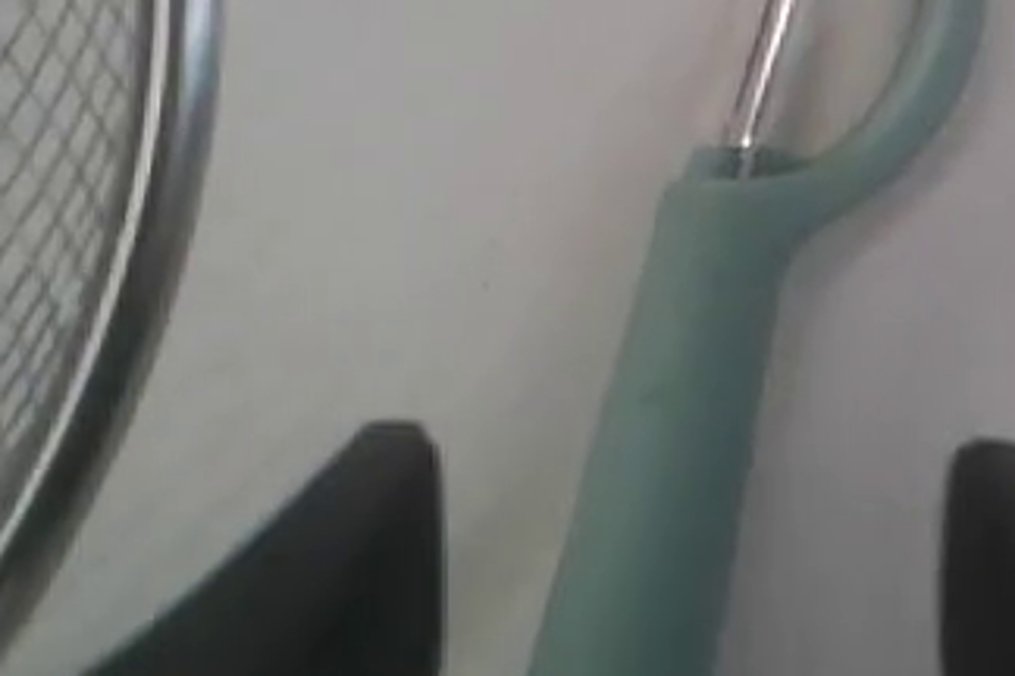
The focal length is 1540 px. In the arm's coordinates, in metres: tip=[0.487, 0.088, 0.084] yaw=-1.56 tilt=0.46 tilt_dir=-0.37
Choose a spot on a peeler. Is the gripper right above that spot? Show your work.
Peeler: pixel (678, 471)
Where the gripper would land: (588, 458)
Error right in the picture ≈ 0.009 m
Error up in the picture ≈ -0.001 m
Picture right, in the arm's axes = (cos(yaw), sin(yaw)) = (cos(-1.56), sin(-1.56)) = (0.011, -1.000)
Picture up, in the arm's axes = (-sin(yaw), cos(yaw)) = (1.000, 0.011)
Move = error right × picture right + error up × picture up = 0.009 × (0.011, -1.000) + (-0.001) × (1.000, 0.011) = (-0.001, -0.009) m
Target = tip + move = (0.487, 0.088) + (-0.001, -0.009) = (0.486, 0.079) m
Length of the move = √((-0.001)² + (-0.009)²) = 0.009 m
Lined up (within 0.02 m)? 0.009 < 0.02, so yes
